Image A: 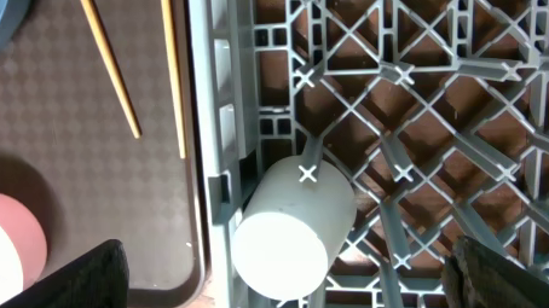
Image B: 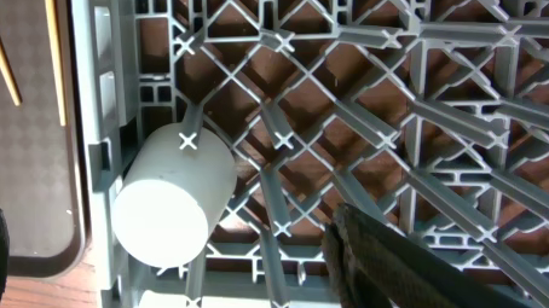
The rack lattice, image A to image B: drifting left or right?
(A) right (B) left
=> B
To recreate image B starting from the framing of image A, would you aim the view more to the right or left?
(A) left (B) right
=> B
